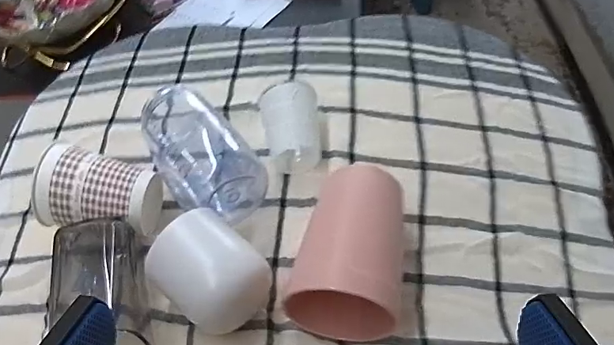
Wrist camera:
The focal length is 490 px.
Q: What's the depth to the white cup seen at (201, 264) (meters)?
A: 0.291 meters
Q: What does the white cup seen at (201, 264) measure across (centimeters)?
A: 7.9 centimeters
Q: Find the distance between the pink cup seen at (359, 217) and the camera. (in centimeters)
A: 30.4 centimeters
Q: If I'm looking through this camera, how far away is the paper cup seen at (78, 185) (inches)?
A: 13.1 inches
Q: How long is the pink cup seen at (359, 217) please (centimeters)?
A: 11.9 centimeters
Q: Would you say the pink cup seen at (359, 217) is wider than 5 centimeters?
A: yes
